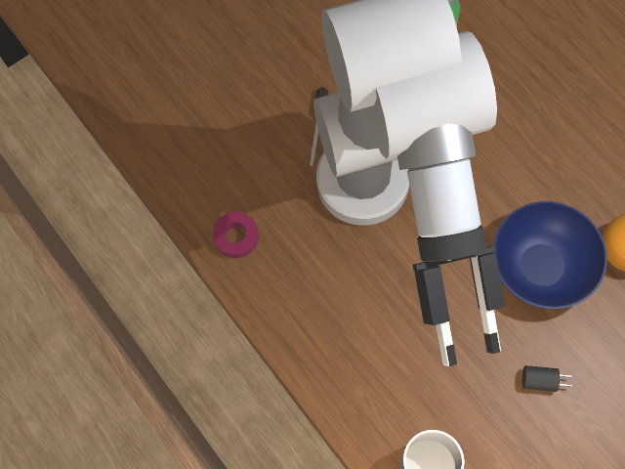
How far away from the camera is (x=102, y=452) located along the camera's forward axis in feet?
6.73

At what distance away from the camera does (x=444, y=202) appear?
951mm

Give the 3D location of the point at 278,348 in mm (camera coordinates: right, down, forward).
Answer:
(-47, 159, 1334)

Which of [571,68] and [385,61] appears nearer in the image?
[385,61]

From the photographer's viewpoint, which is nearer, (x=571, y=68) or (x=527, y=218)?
(x=527, y=218)

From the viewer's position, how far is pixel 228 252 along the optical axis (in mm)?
1363

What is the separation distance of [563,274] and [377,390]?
12.34 inches

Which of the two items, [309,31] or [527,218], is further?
[309,31]

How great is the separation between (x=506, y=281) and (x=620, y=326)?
17.2 cm

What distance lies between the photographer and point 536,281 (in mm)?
1353

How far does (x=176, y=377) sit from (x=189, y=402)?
0.206 feet

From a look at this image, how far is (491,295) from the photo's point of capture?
0.99m

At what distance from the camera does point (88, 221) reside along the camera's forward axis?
2232mm

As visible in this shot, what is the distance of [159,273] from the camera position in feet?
7.17

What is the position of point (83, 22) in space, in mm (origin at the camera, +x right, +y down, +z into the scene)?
(-363, -335, 1518)

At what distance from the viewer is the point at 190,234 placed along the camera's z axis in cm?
139.4

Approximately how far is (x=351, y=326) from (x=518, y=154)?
363 mm

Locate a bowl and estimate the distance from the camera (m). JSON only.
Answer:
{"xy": [550, 255], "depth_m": 1.366}
